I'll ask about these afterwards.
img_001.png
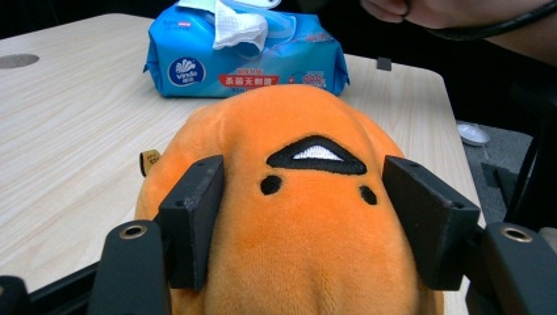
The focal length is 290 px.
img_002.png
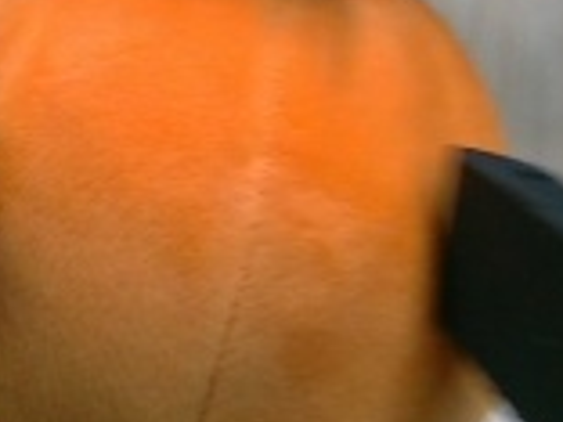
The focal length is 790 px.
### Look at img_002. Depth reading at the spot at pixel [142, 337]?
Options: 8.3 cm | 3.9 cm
8.3 cm

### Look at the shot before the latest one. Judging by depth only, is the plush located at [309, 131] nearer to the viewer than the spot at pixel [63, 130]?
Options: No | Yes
Yes

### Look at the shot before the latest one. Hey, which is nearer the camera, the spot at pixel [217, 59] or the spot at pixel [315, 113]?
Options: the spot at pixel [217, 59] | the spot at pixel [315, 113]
the spot at pixel [315, 113]

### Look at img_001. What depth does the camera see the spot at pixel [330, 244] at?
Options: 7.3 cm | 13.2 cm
7.3 cm

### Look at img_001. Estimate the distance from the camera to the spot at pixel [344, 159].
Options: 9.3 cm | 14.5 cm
9.3 cm

